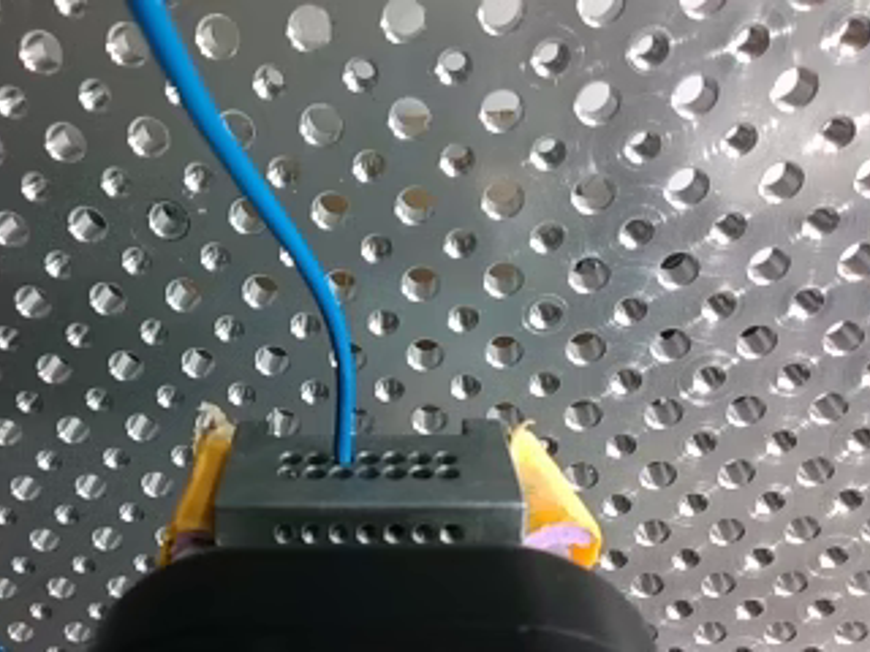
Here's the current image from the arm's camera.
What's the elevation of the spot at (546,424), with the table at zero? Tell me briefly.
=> It's 0.0 cm up.
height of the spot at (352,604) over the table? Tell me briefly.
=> Its height is 12.4 cm.
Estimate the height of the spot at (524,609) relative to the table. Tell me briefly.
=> Its height is 12.4 cm.
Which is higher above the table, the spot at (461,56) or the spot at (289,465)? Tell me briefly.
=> It's the spot at (289,465).
